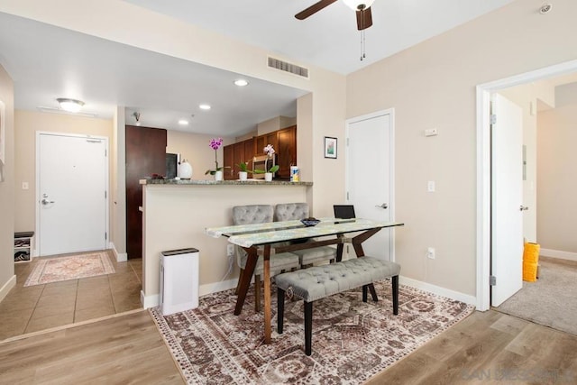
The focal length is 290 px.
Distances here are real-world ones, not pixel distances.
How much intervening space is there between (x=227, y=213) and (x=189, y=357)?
5.31 feet

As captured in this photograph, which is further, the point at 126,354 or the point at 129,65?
the point at 129,65

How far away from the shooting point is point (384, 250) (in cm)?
361

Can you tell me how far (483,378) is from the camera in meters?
1.75

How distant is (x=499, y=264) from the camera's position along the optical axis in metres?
2.78

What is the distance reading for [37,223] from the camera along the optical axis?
4.81m

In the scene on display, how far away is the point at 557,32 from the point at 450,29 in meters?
0.89

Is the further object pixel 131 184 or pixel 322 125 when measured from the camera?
pixel 131 184

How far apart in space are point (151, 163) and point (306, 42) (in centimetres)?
324

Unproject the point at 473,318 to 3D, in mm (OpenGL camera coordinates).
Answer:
(1621, -1104, -2531)

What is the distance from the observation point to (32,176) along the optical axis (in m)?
4.79

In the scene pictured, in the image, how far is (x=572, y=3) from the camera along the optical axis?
2.22 metres

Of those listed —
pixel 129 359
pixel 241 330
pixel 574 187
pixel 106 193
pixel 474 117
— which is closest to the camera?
pixel 129 359

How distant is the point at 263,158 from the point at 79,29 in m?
3.28

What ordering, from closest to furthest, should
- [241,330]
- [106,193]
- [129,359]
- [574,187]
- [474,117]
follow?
1. [129,359]
2. [241,330]
3. [474,117]
4. [574,187]
5. [106,193]

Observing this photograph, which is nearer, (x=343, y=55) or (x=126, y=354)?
(x=126, y=354)

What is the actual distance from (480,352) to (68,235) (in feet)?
19.8

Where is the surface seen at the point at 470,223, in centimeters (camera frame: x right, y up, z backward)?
(177, -30, -282)

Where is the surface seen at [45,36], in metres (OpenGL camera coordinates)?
(-2.00, 1.28, -2.38)

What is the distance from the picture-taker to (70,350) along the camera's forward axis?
81.4 inches

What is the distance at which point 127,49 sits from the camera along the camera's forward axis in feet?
8.46

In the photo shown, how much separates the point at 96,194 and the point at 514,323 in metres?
6.21

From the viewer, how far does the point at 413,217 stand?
10.8 feet
